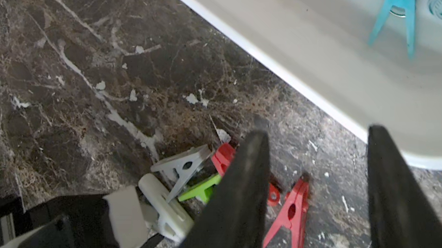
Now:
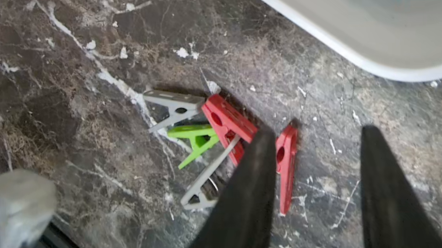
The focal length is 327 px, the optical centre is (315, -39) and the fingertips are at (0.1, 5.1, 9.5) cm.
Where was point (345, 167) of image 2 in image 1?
[358, 225]
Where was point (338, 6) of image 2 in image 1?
[348, 62]
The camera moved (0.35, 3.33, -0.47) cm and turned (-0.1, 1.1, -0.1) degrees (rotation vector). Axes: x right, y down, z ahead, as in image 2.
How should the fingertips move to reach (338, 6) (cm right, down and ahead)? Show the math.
In image 1: (348, 62)
Lens distortion: small
Without the rotation = (348, 62) rotated by (0.1, -1.1, 0.1) degrees = (341, 61)
Parallax in y = 61 - 6 = 55 px
Pixels from centre = 61 - (-39) = 100 px
Depth = (focal length × move down - pixels from centre × move ahead) / parallax = (327 × 3.33 - 100 × (-0.47)) / 55 = (1088.91 - (-47)) / 55 = 1135.91 / 55 = 20.7 cm
Right of the camera ≈ 1.4 cm
Down from the camera ≈ 2.7 cm
From the fingertips = (right, down, depth) - fingertips = (1.4, 2.7, 20.7) - (0.1, 5.1, 9.5) = (1.3, -2.4, 11.2) cm
If I closed now, would that point be between the fingertips? no
